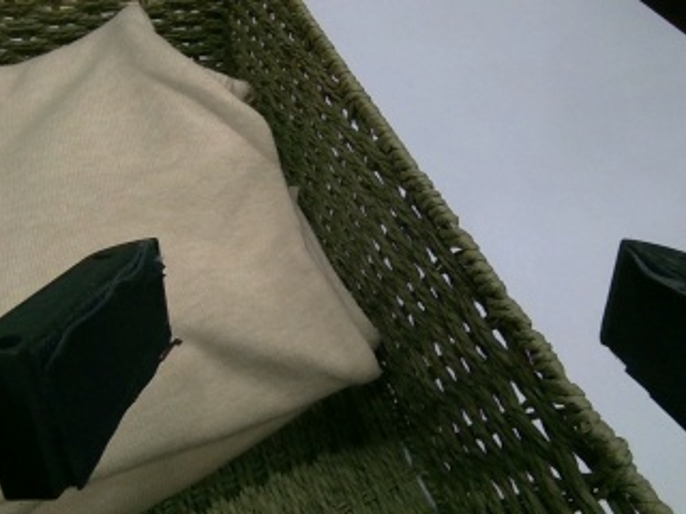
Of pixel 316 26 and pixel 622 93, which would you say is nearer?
pixel 316 26

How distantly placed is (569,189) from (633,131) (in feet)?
0.421

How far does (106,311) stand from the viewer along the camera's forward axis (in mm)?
73

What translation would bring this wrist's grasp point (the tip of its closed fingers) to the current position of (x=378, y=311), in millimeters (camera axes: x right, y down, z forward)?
(4, 24, 107)

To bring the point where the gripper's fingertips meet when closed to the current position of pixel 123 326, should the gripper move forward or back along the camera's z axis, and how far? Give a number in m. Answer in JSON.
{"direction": "back", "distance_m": 0.033}

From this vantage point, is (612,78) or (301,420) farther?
(612,78)

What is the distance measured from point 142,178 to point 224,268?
56 mm

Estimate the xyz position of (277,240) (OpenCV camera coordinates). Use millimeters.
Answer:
(-30, -7, 217)

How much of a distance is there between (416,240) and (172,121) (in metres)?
0.132

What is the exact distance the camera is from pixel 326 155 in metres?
0.224

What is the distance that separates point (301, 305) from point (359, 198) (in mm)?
53

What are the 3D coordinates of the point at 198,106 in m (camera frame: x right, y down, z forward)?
(-0.069, -0.072, 0.223)

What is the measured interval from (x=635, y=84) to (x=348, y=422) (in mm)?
468

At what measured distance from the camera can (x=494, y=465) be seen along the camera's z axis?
166 mm

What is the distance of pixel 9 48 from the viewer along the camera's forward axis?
11.29 inches

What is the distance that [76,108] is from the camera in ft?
0.747

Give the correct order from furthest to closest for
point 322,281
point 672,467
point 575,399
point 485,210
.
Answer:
point 485,210 → point 672,467 → point 322,281 → point 575,399

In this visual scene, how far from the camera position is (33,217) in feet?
0.632

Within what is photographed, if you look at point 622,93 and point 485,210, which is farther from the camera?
point 622,93

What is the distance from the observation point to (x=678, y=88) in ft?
1.587

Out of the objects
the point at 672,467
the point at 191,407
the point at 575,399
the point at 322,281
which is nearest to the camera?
the point at 575,399

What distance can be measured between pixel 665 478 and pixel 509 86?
0.333 m

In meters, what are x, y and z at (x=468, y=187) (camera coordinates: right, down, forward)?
(0.092, -0.051, 0.340)

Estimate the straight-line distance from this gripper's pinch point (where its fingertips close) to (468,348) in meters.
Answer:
0.067

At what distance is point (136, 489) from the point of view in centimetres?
17.3

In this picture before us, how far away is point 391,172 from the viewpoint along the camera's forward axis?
0.177m

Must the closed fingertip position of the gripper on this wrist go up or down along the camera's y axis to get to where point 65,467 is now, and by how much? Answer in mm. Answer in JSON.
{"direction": "down", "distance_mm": 27}
